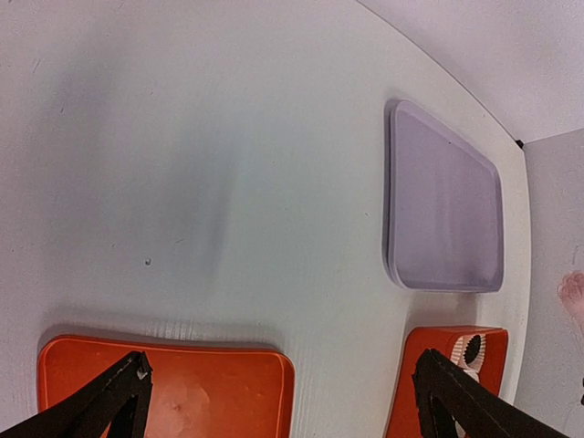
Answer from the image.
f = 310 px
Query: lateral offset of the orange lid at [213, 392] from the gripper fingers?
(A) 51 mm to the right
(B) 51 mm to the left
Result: B
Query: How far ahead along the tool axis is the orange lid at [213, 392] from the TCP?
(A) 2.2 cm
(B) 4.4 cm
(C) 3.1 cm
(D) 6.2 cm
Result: D
